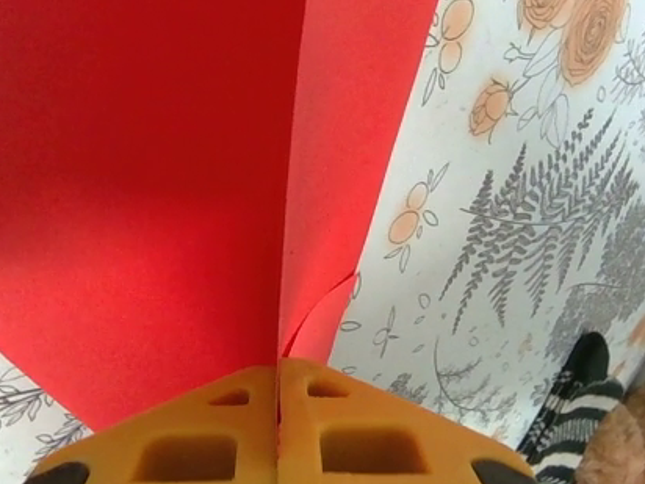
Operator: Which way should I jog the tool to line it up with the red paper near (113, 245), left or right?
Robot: left
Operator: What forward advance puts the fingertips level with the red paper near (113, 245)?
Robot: 0.9 inches
